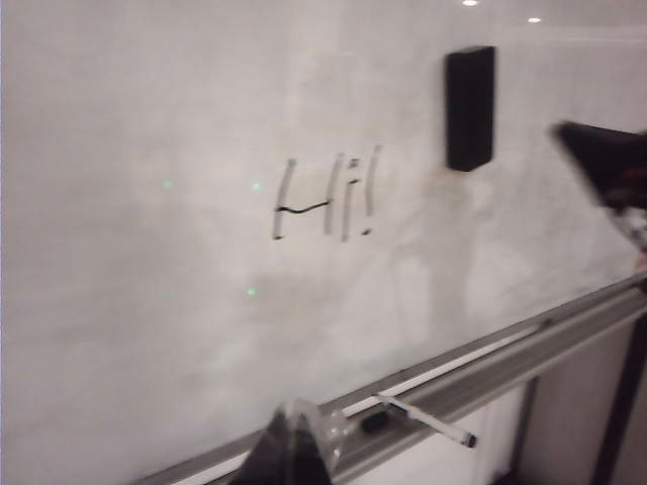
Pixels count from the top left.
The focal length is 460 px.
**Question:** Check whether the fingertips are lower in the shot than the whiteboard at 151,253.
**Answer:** Yes.

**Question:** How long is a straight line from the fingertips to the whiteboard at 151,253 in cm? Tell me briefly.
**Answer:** About 29.3 centimetres from the whiteboard at 151,253.

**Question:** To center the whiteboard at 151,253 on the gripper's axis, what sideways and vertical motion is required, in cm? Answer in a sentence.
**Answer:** Shift 13.3 centimetres to the left and 9.9 centimetres down.

